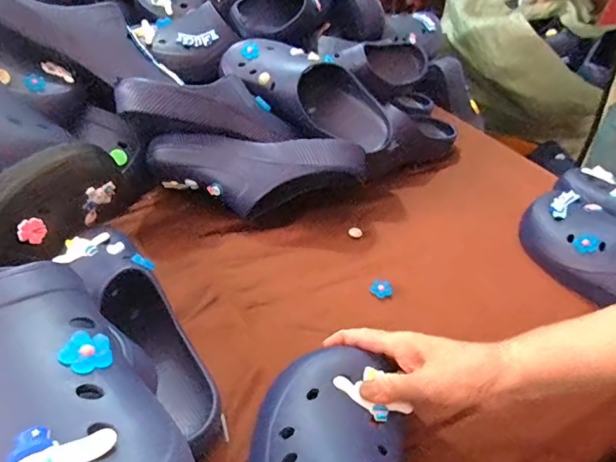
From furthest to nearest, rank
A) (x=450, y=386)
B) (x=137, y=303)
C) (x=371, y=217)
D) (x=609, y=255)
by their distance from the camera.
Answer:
(x=371, y=217), (x=609, y=255), (x=137, y=303), (x=450, y=386)

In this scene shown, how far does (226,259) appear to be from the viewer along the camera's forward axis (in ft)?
1.800

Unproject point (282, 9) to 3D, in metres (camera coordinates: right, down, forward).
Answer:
(-0.044, -0.375, 0.769)

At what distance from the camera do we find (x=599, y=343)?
1.092ft

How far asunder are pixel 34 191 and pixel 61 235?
0.187ft

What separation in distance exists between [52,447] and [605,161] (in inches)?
34.71

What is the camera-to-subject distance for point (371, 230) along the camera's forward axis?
2.103ft

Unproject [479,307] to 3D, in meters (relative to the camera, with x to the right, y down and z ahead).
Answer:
(0.239, 0.107, 0.664)

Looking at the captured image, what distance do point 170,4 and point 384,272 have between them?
582mm

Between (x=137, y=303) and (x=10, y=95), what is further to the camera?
(x=10, y=95)

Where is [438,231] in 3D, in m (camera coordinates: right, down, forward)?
(0.194, 0.001, 0.703)

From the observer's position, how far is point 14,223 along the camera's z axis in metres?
0.450

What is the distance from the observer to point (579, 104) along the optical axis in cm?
112.7

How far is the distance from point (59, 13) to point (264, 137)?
316 mm

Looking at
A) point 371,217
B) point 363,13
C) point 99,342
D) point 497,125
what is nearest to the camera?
point 99,342

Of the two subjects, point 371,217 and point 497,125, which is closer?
point 371,217

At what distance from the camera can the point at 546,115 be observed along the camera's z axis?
1210 mm

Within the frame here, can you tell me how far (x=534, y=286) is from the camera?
26.60 inches

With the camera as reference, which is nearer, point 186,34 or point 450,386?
point 450,386

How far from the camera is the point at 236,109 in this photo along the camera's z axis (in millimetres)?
589

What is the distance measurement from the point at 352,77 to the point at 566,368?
1.511ft

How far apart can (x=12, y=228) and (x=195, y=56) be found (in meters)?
0.400

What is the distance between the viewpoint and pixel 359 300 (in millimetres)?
544
